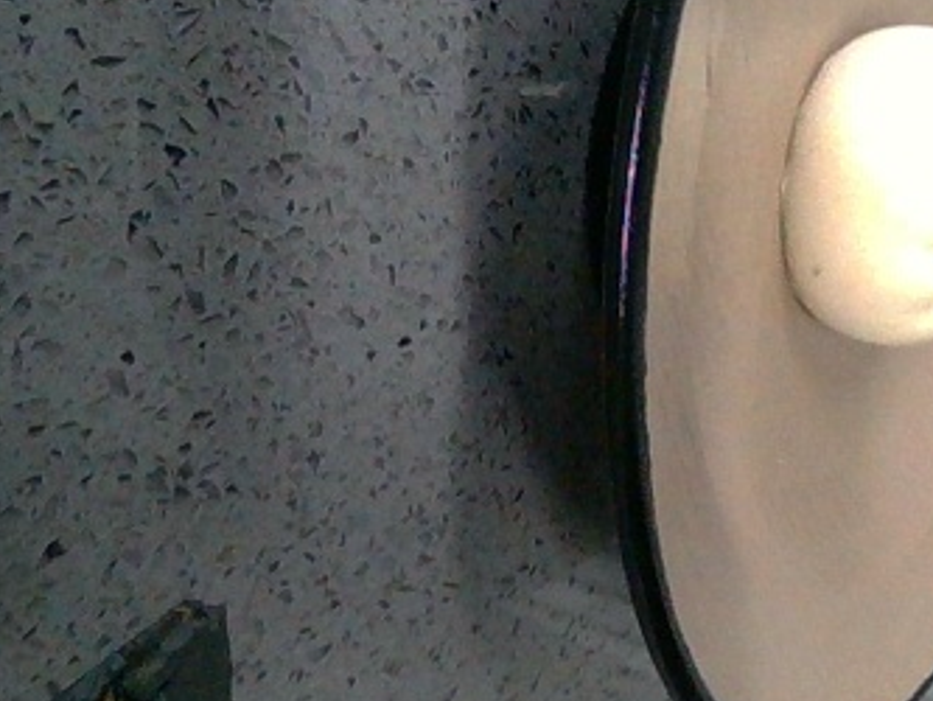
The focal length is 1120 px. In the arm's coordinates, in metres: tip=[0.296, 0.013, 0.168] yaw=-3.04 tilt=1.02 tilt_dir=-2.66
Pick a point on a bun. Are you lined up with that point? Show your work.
Bun: at (911, 183)
Where the gripper would land, going straight down: (167, 498)
Error right in the picture: about 0.106 m
Error up in the picture: about 0.039 m
Picture right, in the arm's axes = (cos(yaw), sin(yaw)) = (cos(-3.04), sin(-3.04)) = (-0.995, -0.101)
Picture up, in the arm's axes = (-sin(yaw), cos(yaw)) = (0.101, -0.995)
Move = error right * picture right + error up * picture up = 0.106 * (-0.995, -0.101) + 0.039 * (0.101, -0.995) = (-0.102, -0.050) m
New position = tip + move = (0.296, 0.013) + (-0.102, -0.050) = (0.194, -0.037) m
Length of the move = sqrt((-0.102)^2 + (-0.050)^2) = 0.114 m
Lined up (within 0.02 m)? 0.114 >= 0.02, so no
